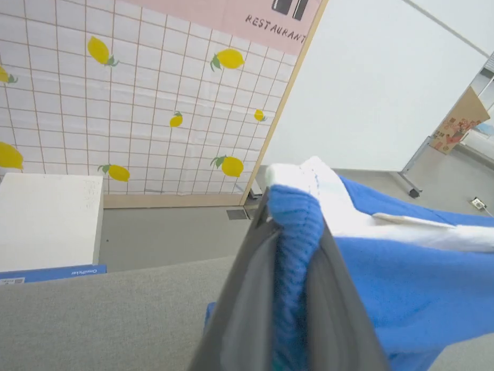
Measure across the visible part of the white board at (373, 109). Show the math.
Physical size: about 78.5 cm
Endpoints: (349, 168), (416, 9)
Size in pixels = sqrt((416 - 349)^2 + (168 - 9)^2) = 173 px
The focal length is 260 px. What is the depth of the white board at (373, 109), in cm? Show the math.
Distance from the camera = focal length * physical size / size in pixels = 260 * 78.5 / 173 = 118.0 cm
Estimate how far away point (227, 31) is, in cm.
60.6
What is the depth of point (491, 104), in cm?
281.4
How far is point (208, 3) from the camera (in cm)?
55.6
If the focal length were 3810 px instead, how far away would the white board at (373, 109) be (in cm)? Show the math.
Distance from the camera = focal length * physical size / size in pixels = 3810 * 78.5 / 173 = 1728.8 cm
